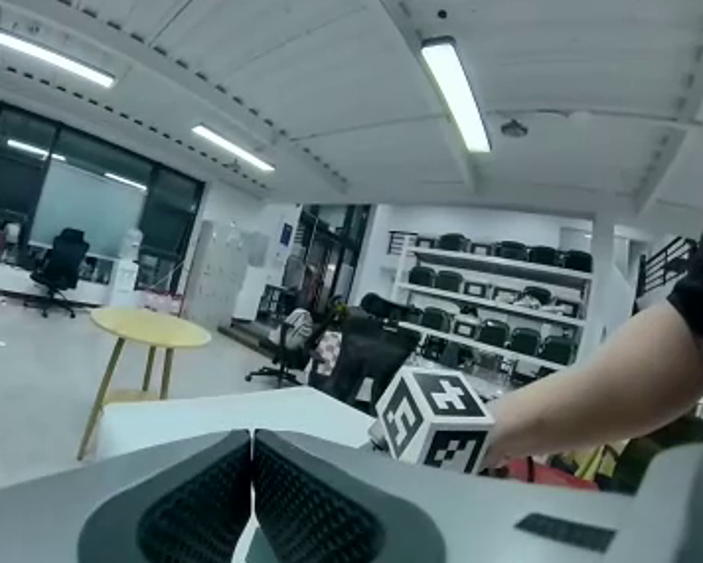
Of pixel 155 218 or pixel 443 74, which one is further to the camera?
pixel 155 218

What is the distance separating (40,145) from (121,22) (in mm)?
2543

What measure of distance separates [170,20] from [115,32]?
57.6 cm

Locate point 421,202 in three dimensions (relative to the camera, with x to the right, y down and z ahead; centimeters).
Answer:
(97.7, -106.1, 417.4)

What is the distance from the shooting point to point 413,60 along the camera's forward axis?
1776mm

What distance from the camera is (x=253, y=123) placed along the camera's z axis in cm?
307.6

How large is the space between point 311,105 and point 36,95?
3708 millimetres

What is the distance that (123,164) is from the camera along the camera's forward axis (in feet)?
11.628

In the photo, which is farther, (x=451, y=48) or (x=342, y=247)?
(x=342, y=247)

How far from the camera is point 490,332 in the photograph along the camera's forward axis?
10.287ft

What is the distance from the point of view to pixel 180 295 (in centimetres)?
446.6

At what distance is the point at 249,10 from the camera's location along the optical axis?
64.48 inches

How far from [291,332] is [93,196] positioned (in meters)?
3.659

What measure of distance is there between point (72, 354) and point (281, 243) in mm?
4077

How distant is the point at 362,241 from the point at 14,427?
5.478 metres

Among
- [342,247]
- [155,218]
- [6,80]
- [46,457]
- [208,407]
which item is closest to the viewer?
[208,407]

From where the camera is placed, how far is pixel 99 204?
3.324m

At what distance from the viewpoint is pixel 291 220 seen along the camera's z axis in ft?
18.280

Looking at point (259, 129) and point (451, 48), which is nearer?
point (451, 48)

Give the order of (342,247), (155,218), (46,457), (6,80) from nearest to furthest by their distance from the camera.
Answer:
1. (46,457)
2. (6,80)
3. (155,218)
4. (342,247)

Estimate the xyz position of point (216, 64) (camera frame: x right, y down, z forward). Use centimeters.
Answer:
(-110.4, -205.5, 220.4)

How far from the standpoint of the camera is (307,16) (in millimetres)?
1711

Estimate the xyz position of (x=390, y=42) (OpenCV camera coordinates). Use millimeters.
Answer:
(388, -1702, 1909)
